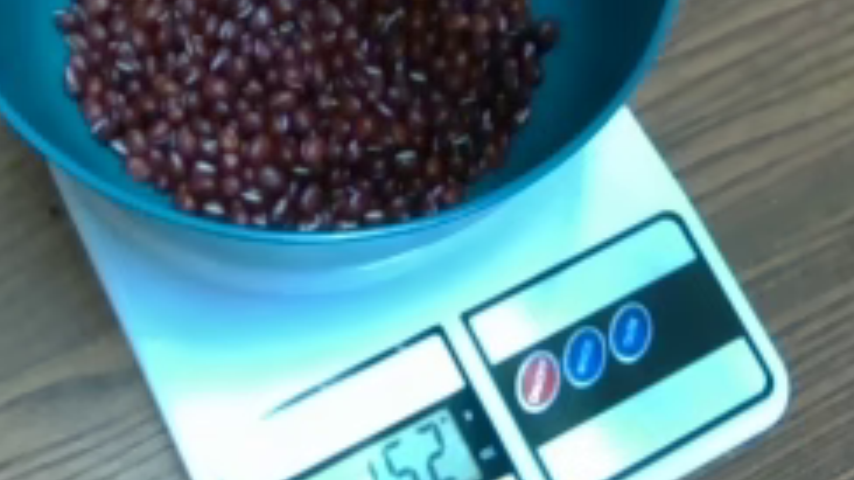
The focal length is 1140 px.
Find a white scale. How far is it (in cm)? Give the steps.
Location: (439, 397)
Edge pixels: (174, 433), (680, 193)
Apparent size = √((680 - 174)² + (433 - 193)²) = 560 px
Physical size ≈ 14.9 cm
Distance = focal length × physical size / apparent size = 1140 × 14.9 / 560 = 30.3 cm
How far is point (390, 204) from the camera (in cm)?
28.0
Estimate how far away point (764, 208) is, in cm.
33.5
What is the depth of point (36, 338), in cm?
31.1
